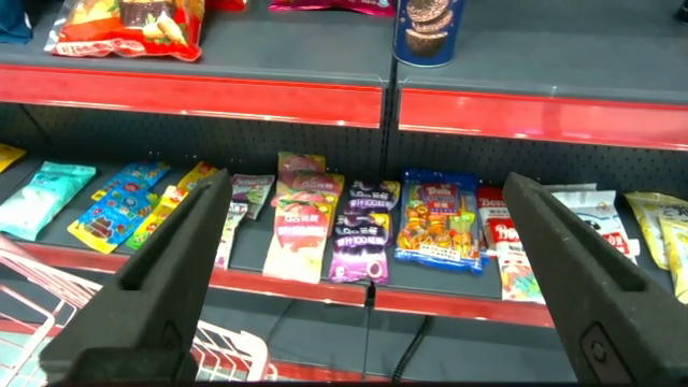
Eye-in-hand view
Query: How far is the sachets @ column 361, row 232 from where the picture was taken? Use a full sentence.
Result: From the look of it, the sachets @ column 361, row 232 are 70.1 centimetres from the camera.
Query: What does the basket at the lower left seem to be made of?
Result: It seems to be made of wire or thin plastic bars.
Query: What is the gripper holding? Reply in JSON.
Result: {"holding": null}
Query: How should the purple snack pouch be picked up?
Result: Grip it gently by its sides so the soft pouch isn't crushed or torn.
